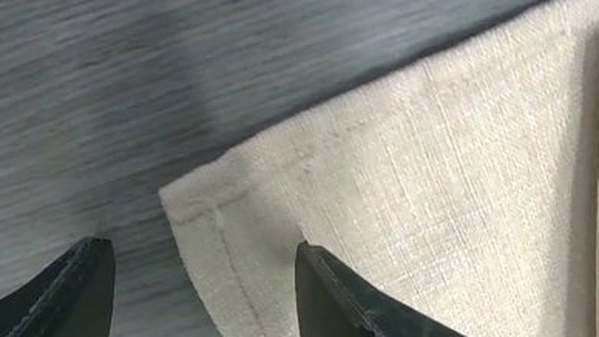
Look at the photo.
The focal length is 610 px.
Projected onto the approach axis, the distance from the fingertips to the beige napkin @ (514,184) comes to 16 millimetres.
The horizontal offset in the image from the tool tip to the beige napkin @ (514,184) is 79 millimetres right.
